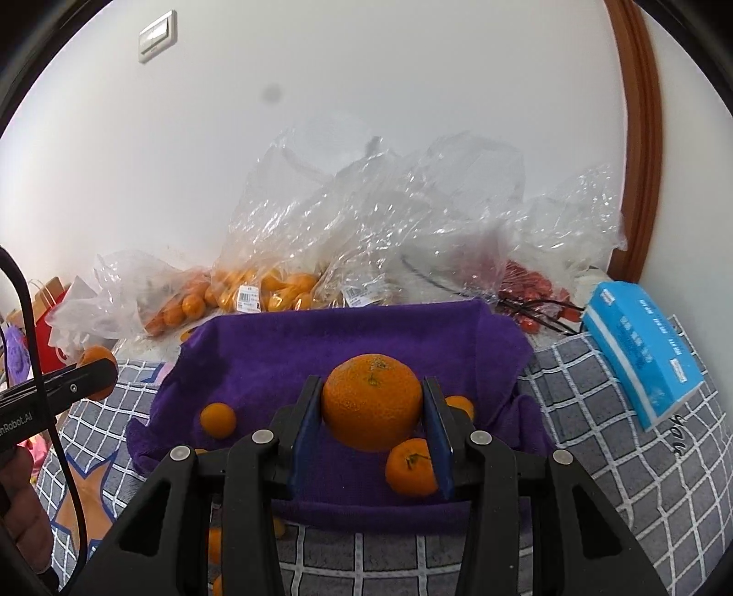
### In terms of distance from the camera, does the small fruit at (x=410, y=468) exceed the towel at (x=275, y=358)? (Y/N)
N.

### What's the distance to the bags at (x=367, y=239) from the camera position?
~30.4 centimeters.

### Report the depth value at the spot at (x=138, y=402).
~25.4 centimeters.

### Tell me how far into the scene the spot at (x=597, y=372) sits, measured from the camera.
~20.9 centimeters.

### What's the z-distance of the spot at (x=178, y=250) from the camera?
~43.3 centimeters.

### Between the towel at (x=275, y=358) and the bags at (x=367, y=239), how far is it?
~16.5 centimeters.

